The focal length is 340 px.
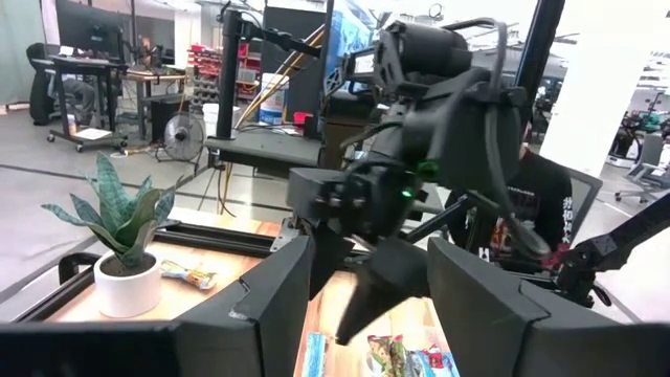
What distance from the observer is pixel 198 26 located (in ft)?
15.27

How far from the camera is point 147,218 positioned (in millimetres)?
501

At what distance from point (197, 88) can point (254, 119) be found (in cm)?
376.1

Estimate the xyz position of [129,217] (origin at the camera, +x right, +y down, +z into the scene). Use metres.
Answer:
(-0.329, 0.041, 0.530)

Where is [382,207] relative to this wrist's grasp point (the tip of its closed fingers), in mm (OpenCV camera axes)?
(26, -6, 165)

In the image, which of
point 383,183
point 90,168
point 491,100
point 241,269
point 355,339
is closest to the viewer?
point 491,100

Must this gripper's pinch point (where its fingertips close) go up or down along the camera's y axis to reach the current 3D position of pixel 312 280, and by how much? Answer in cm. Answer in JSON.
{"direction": "down", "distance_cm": 7.0}

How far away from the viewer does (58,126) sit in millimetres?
4256

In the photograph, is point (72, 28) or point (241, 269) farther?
point (72, 28)

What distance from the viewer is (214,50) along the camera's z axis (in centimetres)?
471.5

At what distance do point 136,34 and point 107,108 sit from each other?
3.883ft

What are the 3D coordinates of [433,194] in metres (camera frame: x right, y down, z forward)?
(0.322, 0.009, 1.139)

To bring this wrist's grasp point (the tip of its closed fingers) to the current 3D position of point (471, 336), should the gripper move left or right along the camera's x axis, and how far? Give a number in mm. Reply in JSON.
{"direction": "right", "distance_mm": 20}

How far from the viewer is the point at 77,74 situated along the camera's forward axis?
388.1cm

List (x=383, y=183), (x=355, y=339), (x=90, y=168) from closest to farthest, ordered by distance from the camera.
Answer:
(x=383, y=183) → (x=355, y=339) → (x=90, y=168)

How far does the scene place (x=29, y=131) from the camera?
4.00 m

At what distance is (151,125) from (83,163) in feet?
3.11

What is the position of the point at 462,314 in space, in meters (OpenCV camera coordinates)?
(0.030, 0.030, 0.081)

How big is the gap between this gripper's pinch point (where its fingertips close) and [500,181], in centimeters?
14.9

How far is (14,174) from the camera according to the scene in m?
2.92

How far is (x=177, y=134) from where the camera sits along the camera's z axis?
11.638ft

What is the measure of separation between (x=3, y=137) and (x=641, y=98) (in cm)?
771.0

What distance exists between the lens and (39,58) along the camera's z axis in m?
4.21

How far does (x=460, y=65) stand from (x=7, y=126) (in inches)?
222.63

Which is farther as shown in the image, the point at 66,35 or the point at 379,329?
the point at 66,35

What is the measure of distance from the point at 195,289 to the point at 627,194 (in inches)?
221.68

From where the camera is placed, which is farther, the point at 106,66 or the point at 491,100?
the point at 106,66
